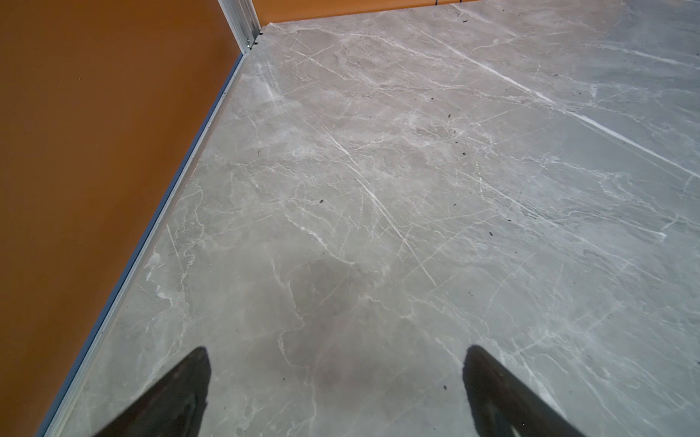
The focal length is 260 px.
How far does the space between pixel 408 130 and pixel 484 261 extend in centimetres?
14.9

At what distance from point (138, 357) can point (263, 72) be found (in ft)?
1.174

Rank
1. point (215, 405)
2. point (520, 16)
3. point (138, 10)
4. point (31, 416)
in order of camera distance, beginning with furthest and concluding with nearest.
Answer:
point (520, 16) > point (138, 10) > point (31, 416) > point (215, 405)

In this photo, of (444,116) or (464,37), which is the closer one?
(444,116)

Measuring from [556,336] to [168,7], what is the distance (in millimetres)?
536

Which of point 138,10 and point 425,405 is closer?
point 425,405

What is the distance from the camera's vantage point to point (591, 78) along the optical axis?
0.939 ft

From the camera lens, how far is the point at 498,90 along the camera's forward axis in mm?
297

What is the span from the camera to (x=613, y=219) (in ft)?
0.702

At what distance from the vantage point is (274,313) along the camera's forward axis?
0.703 feet

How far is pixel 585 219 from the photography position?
0.711ft

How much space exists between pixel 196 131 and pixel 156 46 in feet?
0.363

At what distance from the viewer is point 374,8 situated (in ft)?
1.472

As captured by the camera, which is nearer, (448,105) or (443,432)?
(443,432)

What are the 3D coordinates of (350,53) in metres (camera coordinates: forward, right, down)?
(0.373, 0.000, -0.222)

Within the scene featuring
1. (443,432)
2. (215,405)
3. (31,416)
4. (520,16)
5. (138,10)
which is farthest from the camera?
(520,16)

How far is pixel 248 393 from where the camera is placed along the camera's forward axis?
0.624 ft

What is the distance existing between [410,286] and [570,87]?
0.885ft

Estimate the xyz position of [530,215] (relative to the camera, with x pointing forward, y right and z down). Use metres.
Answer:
(0.224, 0.149, -0.002)

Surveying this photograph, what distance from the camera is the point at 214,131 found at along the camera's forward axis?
1.098 ft

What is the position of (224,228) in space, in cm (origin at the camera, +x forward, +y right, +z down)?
(26.0, -12.7, 1.0)

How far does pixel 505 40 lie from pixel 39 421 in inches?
24.79

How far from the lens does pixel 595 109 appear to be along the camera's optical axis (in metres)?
0.267
